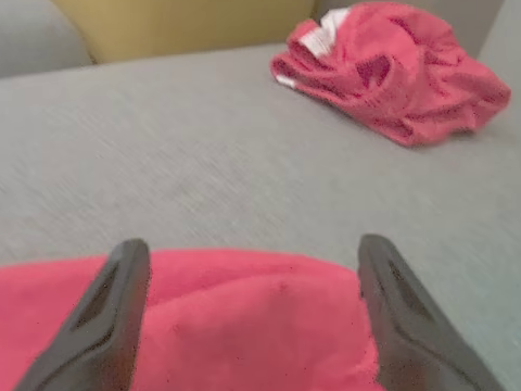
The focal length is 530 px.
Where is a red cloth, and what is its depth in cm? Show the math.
Location: (383, 63)
Endpoints: (304, 22), (491, 118)
Span in pixels = √((491 − 304)² + (118 − 22)²) = 210 px
Physical span ≈ 17.5 cm
Distance from the camera = focal length × physical span / span in pixels = 530 × 17.5 / 210 = 44.2 cm
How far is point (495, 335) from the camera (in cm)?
25.9
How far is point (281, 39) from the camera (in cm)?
74.7
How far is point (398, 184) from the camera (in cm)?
34.8
